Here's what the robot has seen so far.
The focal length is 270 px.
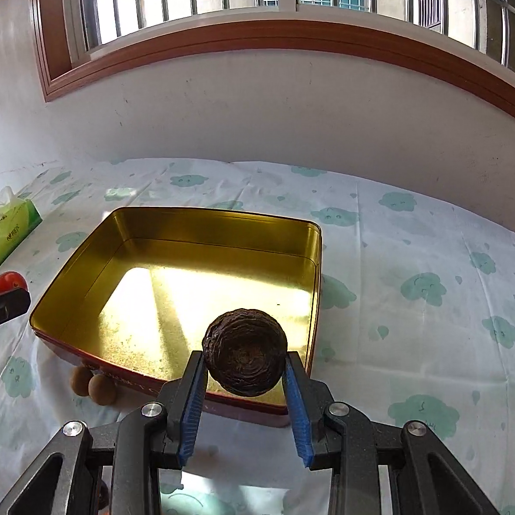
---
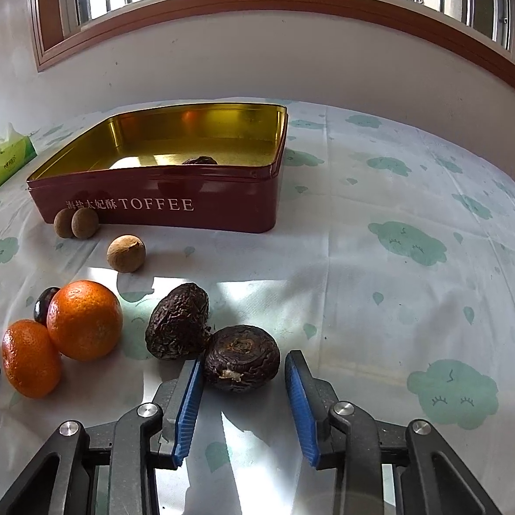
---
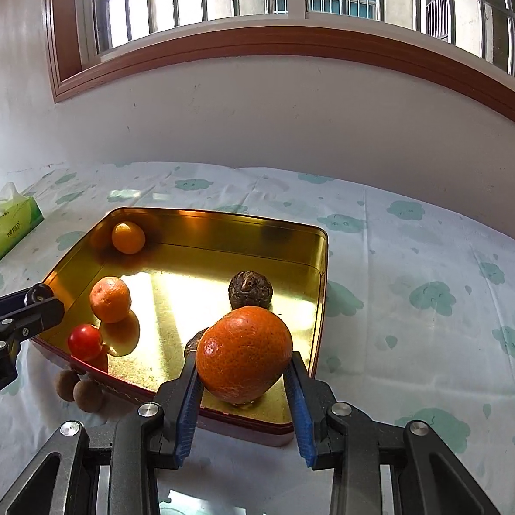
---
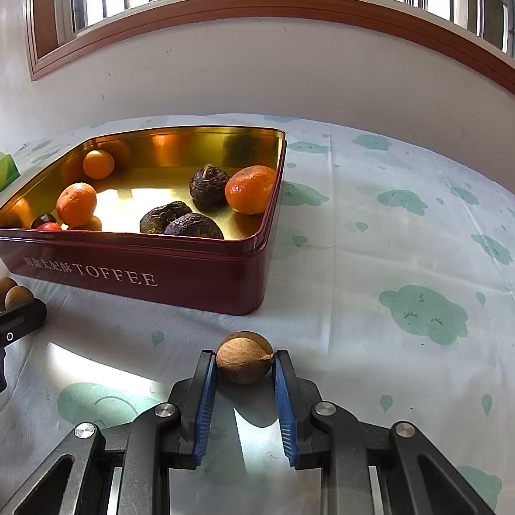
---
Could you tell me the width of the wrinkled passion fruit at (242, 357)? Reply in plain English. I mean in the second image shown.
About 32 mm, judging by the image.
